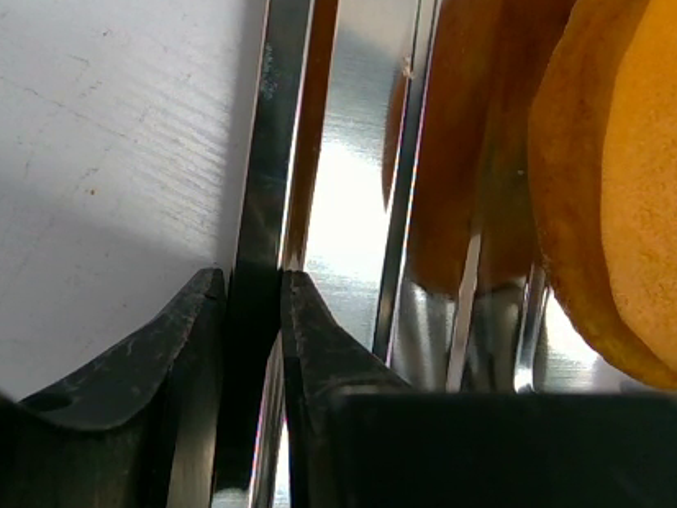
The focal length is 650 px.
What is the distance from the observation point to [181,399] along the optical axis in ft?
0.264

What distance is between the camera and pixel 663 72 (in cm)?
12.4

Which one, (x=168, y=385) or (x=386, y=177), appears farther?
(x=386, y=177)

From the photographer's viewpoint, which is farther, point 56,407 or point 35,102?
point 35,102

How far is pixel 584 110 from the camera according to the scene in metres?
0.127

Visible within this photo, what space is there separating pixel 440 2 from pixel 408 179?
0.043 meters

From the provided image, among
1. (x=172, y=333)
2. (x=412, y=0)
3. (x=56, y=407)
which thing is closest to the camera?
(x=56, y=407)

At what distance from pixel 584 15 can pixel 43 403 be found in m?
0.124

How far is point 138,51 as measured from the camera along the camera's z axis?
132mm

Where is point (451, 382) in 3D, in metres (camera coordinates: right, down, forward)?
(0.029, 0.033, 0.174)

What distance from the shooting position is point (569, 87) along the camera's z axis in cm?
13.1

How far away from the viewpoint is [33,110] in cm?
12.7

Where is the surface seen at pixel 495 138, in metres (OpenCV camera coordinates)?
(0.040, -0.029, 0.166)

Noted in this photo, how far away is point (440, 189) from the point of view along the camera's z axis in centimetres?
16.4

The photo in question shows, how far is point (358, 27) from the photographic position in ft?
0.489

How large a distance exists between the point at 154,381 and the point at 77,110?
74mm

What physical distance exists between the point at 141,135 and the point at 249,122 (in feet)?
0.080

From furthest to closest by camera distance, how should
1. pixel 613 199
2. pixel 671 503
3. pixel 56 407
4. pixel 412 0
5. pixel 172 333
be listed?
pixel 412 0
pixel 613 199
pixel 172 333
pixel 56 407
pixel 671 503

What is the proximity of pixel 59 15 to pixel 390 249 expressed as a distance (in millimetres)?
93

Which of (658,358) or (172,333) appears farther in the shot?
(658,358)

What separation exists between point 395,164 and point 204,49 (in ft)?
0.176

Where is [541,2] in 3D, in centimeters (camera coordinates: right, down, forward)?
(5.1, -6.3, 16.3)

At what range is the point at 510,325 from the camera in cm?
17.7
